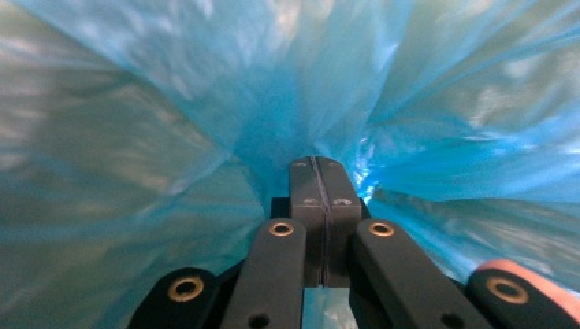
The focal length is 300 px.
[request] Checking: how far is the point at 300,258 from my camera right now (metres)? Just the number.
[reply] 0.063
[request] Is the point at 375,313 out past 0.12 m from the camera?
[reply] no
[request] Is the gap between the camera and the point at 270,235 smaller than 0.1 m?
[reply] yes
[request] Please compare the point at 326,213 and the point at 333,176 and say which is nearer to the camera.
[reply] point at 326,213
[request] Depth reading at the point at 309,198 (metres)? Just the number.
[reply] 0.085
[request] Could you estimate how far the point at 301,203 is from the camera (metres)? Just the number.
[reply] 0.083
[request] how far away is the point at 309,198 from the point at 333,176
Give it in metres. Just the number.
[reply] 0.020
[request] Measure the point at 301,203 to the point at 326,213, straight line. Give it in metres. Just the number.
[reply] 0.007
